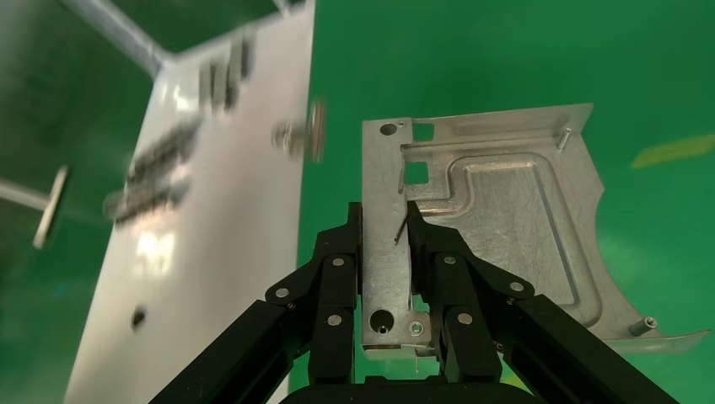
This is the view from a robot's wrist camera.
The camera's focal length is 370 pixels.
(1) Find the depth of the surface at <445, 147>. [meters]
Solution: approximately 0.208 m
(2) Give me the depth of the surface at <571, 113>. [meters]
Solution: approximately 0.193 m
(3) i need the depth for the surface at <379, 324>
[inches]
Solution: approximately 5.3 in
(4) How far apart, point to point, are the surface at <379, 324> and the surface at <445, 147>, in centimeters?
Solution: approximately 11.3 cm
